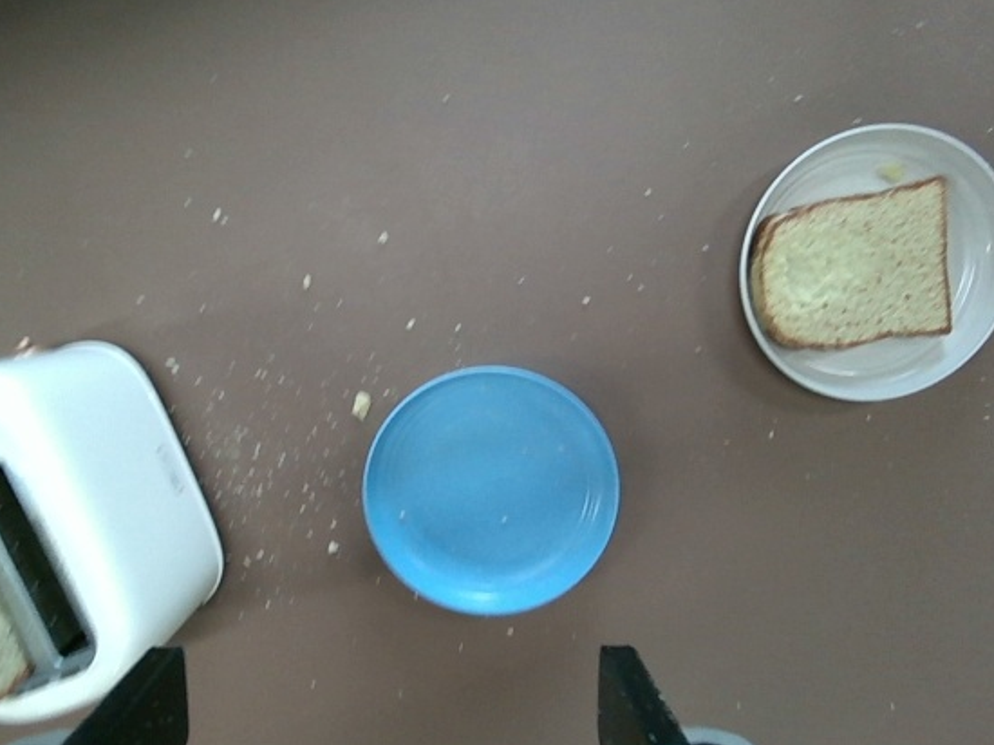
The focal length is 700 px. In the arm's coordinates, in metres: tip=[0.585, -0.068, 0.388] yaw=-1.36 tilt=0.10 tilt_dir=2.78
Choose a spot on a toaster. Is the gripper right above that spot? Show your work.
Toaster: at (49, 451)
Where the gripper would land: (454, 389)
Offset right in the picture: about -0.237 m
Offset up in the picture: about -0.010 m
Picture right, in the arm's axes = (cos(yaw), sin(yaw)) = (cos(-1.36), sin(-1.36)) = (0.209, -0.978)
Picture up, in the arm's axes = (-sin(yaw), cos(yaw)) = (0.978, 0.209)
Move = offset right * picture right + offset up * picture up = -0.237 * (0.209, -0.978) + (-0.010) * (0.978, 0.209) = (-0.059, 0.230) m
New position = tip + move = (0.585, -0.068) + (-0.059, 0.230) = (0.526, 0.162) m
Length of the move = sqrt((-0.059)^2 + 0.230^2) = 0.237 m
Lined up (within 0.02 m)? 0.237 >= 0.02, so no
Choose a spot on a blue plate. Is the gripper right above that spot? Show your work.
Blue plate: at (492, 471)
Where the gripper would land: (454, 389)
Offset right in the picture: about 0.028 m
Offset up in the picture: about -0.067 m
Picture right, in the arm's axes = (cos(yaw), sin(yaw)) = (cos(-1.36), sin(-1.36)) = (0.209, -0.978)
Picture up, in the arm's axes = (-sin(yaw), cos(yaw)) = (0.978, 0.209)
Move = offset right * picture right + offset up * picture up = 0.028 * (0.209, -0.978) + (-0.067) * (0.978, 0.209) = (-0.060, -0.041) m
New position = tip + move = (0.585, -0.068) + (-0.060, -0.041) = (0.525, -0.109) m
Length of the move = sqrt((-0.060)^2 + (-0.041)^2) = 0.073 m
Lined up (within 0.02 m)? 0.073 >= 0.02, so no
